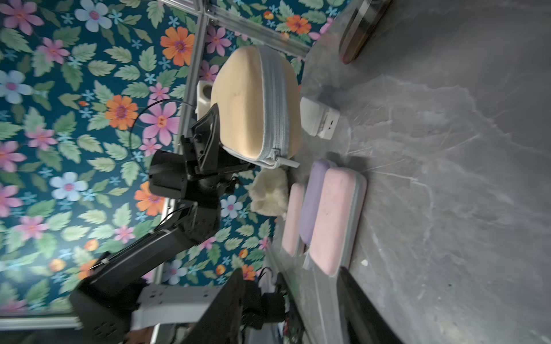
Question: whats closer to the camera the spot at (321, 244) or the spot at (91, 201)
Answer: The spot at (321, 244)

Question: How far into the scene is the spot at (118, 252), counting from the camera? A rough figure will do.
Answer: 35 centimeters

Question: Find the depth of the spot at (482, 214). A rough figure will do.
Answer: 18 centimeters

Question: Depth reading at the spot at (348, 288)? A rough figure will do.
Answer: 8 centimeters

Question: What is the depth value of the spot at (202, 206)? A rough figure will do.
Answer: 33 centimeters

Question: I'd like to know the distance between the spot at (202, 206) and the spot at (168, 277). A rough figure will do.
Answer: 63 centimeters

Question: Guess how far the spot at (168, 277) is from the lens. A rough figure will do.
Answer: 75 centimeters

